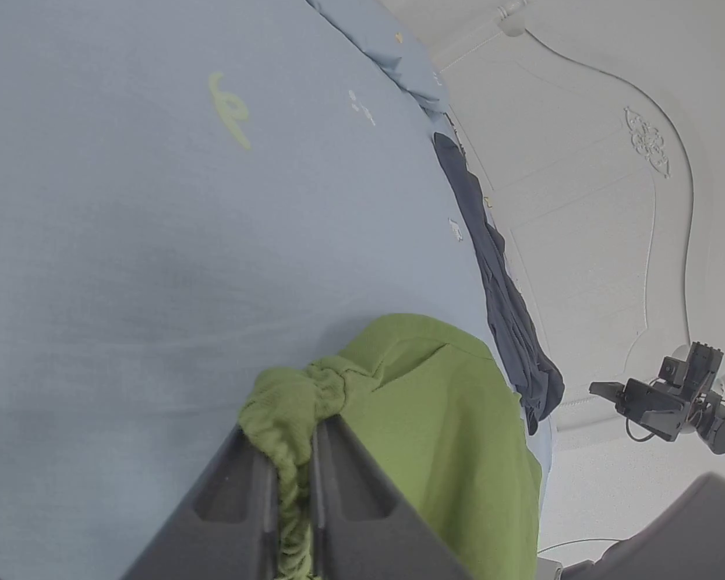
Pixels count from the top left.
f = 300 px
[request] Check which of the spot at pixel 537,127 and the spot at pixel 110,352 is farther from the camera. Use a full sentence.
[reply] As for the spot at pixel 537,127 and the spot at pixel 110,352, the farther away is the spot at pixel 537,127.
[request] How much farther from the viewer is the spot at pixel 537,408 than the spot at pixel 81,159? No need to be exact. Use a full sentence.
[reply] The spot at pixel 537,408 sits deeper in the scene than the spot at pixel 81,159, by 0.47 meters.
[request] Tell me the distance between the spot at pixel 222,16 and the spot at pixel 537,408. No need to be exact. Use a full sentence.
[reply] Measured point to point, the spot at pixel 222,16 and the spot at pixel 537,408 are 0.70 meters apart.
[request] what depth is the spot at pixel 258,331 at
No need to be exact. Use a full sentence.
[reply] Looking through the camera, the spot at pixel 258,331 is about 0.11 meters away.
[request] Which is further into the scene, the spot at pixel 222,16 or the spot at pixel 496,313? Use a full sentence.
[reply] Comparing the spot at pixel 496,313 and the spot at pixel 222,16, the more distant object is the spot at pixel 496,313.
